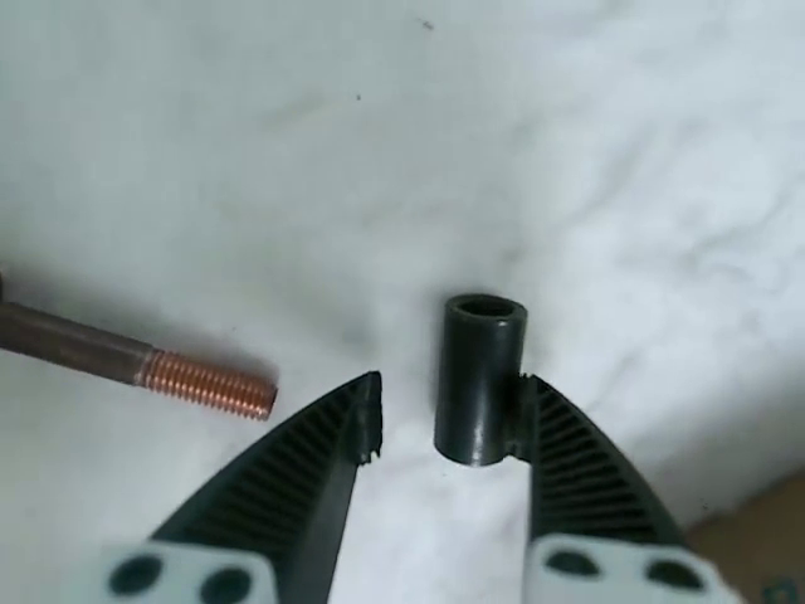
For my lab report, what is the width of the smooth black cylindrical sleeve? Something like 17 millimetres.
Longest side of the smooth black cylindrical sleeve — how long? Estimated 37 millimetres.
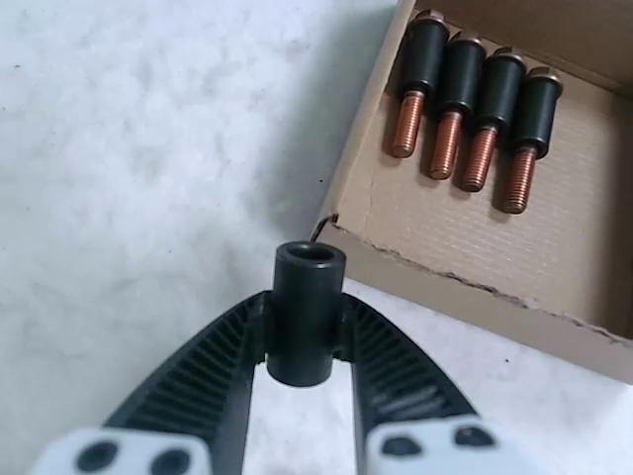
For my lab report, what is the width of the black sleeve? Something like 22 millimetres.
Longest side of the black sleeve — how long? Estimated 41 millimetres.
